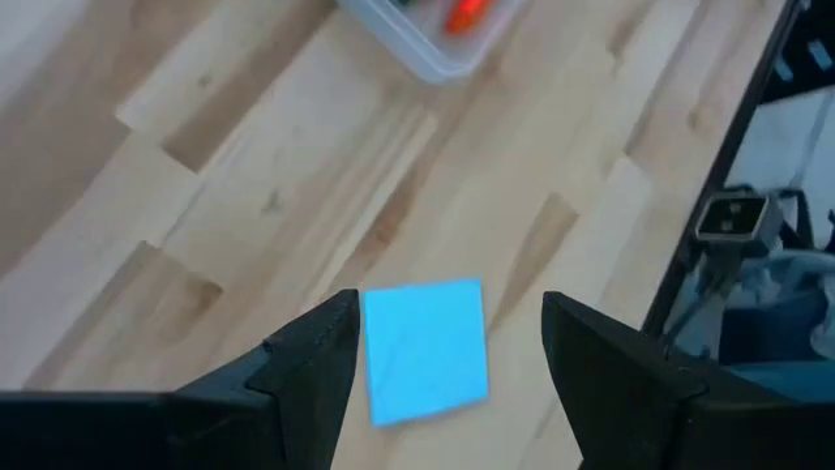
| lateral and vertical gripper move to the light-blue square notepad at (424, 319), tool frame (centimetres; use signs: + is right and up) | (-0.8, -7.7) |
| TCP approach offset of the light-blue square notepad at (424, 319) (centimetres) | 12.6 |
